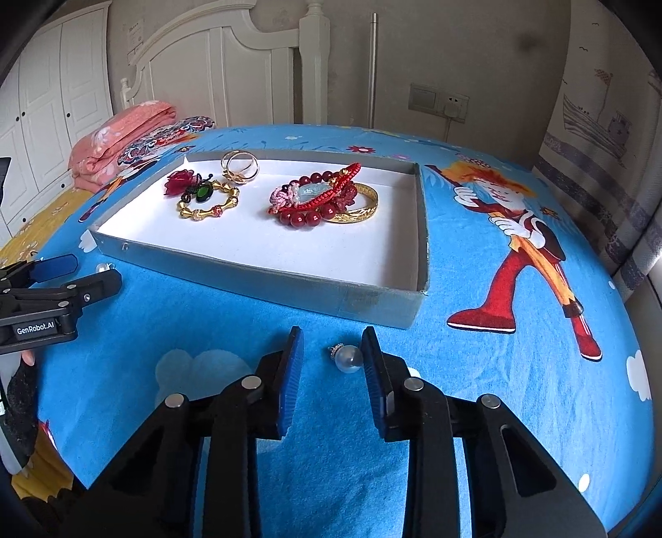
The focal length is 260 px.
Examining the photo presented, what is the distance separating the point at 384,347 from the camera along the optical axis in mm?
129

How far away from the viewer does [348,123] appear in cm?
73.4

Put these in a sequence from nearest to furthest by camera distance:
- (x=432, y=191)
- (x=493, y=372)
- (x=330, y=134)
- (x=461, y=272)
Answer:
(x=493, y=372) → (x=461, y=272) → (x=432, y=191) → (x=330, y=134)

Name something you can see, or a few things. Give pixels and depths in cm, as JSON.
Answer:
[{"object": "pearl earring", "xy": [348, 358], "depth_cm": 11.7}, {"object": "tray", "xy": [372, 296], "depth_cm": 11.9}, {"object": "bed", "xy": [517, 393], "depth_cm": 10.3}]

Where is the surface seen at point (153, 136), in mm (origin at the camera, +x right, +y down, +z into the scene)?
(-597, -455, 602)

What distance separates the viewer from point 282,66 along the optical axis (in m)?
0.63

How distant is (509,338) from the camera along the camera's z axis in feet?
0.42

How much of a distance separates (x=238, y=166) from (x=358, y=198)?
145 mm

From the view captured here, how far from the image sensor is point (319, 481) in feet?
0.27

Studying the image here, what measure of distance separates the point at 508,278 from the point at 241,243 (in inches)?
8.15

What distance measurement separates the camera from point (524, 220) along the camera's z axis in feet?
0.75

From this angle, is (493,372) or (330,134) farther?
(330,134)

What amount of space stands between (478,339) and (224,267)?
0.15 m

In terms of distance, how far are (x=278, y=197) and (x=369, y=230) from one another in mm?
74

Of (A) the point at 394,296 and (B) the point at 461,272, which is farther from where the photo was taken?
(B) the point at 461,272

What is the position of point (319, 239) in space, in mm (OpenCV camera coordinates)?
(-10, -25, 186)

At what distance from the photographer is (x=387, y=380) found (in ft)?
0.26

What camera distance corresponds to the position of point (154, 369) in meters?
0.11
